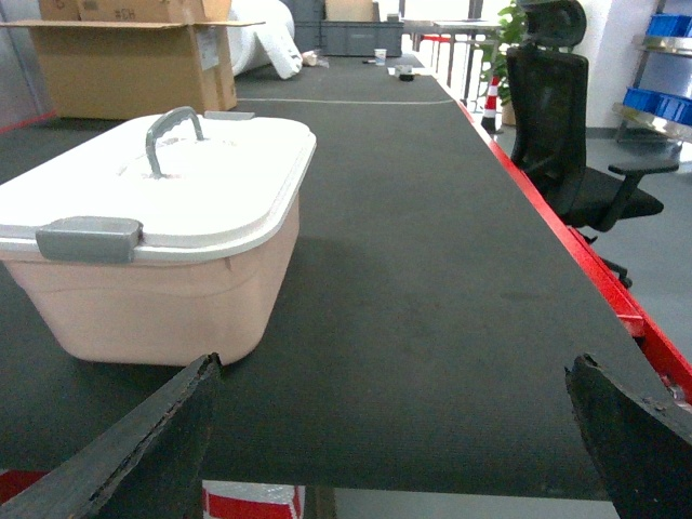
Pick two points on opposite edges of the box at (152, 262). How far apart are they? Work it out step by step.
Physical span ≈ 22.0 cm
Endpoints: (147, 362), (160, 118)
Apparent span = √((160 − 147)² + (362 − 118)²) = 244 px
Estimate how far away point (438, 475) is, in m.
0.339
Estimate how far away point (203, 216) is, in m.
0.315
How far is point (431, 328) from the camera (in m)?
0.458
